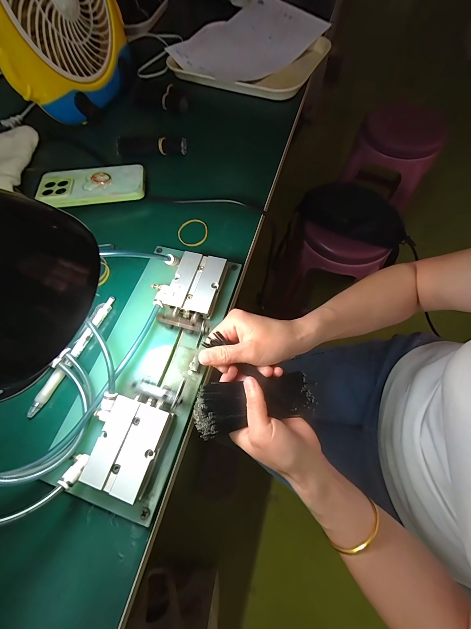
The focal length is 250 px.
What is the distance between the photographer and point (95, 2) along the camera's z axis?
417mm

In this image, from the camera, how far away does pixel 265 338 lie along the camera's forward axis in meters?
0.245

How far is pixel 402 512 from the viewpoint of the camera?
0.338 metres

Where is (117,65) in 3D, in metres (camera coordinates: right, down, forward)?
(-0.224, -0.470, 0.468)

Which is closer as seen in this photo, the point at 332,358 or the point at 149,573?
the point at 332,358

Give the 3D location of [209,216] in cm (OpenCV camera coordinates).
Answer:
(-3.7, -14.4, 36.4)

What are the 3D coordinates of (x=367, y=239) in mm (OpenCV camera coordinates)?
(356, -201, 670)

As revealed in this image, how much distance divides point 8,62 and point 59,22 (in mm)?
100

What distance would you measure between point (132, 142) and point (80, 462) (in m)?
0.473

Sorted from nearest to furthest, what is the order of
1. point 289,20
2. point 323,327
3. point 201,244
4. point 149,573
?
point 323,327, point 201,244, point 289,20, point 149,573

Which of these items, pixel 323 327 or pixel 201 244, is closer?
pixel 323 327

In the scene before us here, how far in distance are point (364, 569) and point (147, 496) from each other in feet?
0.679

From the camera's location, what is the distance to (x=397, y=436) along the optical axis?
0.362 m

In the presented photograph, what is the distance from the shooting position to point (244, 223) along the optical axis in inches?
14.09

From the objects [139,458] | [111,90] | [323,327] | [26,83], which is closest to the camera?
[139,458]

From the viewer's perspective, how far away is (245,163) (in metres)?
0.510

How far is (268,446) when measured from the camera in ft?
0.715

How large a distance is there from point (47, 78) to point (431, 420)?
2.429 ft

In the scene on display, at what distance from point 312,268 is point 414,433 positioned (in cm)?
51.8

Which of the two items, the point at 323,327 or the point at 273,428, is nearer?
the point at 273,428

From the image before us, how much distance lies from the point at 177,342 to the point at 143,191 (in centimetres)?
24.6

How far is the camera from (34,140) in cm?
44.5

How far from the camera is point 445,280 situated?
279 millimetres
